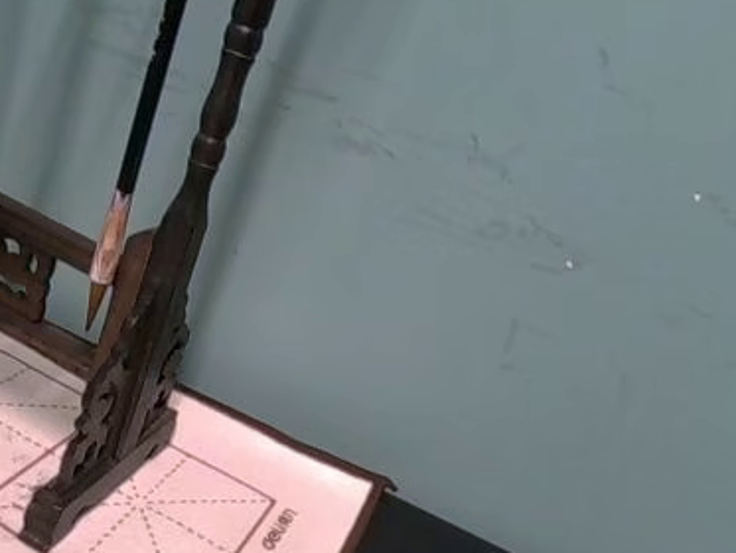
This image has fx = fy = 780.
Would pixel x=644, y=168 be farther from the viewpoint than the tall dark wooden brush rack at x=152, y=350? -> yes
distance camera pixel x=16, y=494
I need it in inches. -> 12 inches
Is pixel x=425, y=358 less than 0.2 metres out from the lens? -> no
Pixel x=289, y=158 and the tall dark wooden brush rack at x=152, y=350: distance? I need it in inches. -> 6 inches
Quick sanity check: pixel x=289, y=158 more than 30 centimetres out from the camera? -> yes
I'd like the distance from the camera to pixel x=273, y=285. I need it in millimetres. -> 422 millimetres
